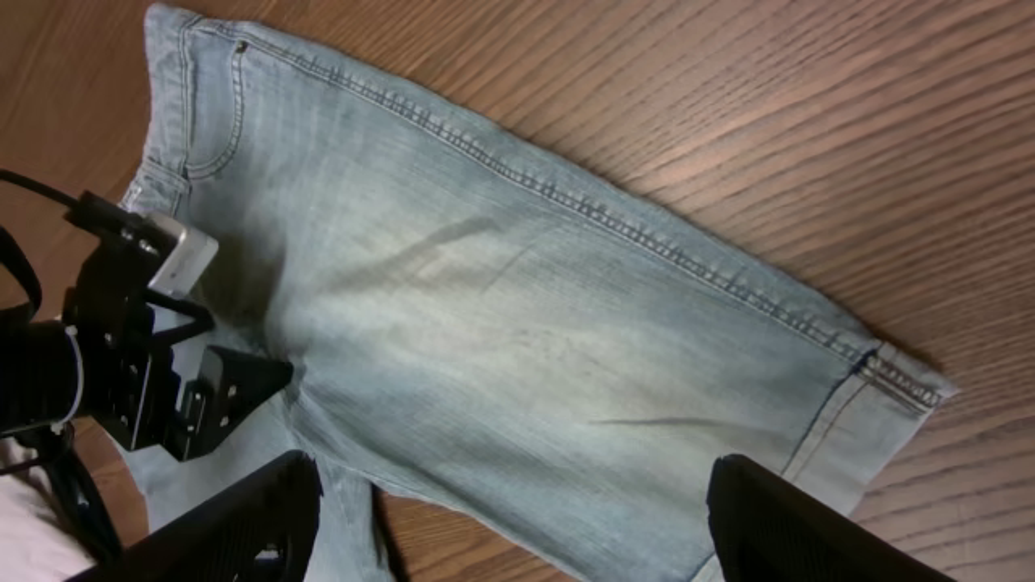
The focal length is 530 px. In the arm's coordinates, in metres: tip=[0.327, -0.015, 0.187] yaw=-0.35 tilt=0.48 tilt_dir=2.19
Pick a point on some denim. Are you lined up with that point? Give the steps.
Denim: at (544, 348)
Going straight down, the gripper lands at: (662, 299)
Offset right in the image ≈ -0.065 m
Offset up in the image ≈ -0.033 m
Image right, in the arm's axes = (cos(yaw), sin(yaw)) = (cos(-0.35), sin(-0.35)) = (0.939, -0.343)
Image up, in the arm's axes = (-sin(yaw), cos(yaw)) = (0.343, 0.939)
Move = offset right × image right + offset up × image up = -0.065 × (0.939, -0.343) + (-0.033) × (0.343, 0.939) = (-0.072, -0.009) m
Target = tip + move = (0.327, -0.015) + (-0.072, -0.009) = (0.255, -0.024) m
Distance to move = √((-0.072)² + (-0.009)²) = 0.073 m
Lined up (within 0.02 m)? 0.073 ≥ 0.02, so no
